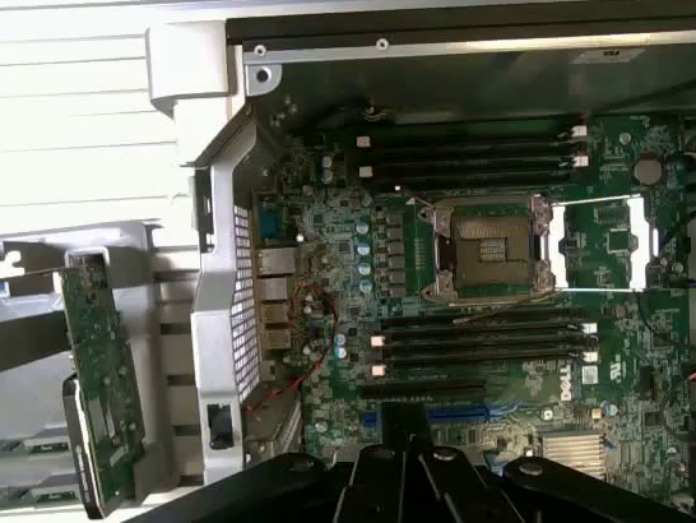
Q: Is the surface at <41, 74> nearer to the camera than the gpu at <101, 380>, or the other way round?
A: the gpu at <101, 380>
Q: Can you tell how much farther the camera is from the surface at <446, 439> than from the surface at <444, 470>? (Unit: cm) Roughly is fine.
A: 25 centimeters
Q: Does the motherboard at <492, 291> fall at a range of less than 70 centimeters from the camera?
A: yes
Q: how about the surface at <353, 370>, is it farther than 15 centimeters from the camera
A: yes
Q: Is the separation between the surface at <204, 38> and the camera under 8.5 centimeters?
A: no
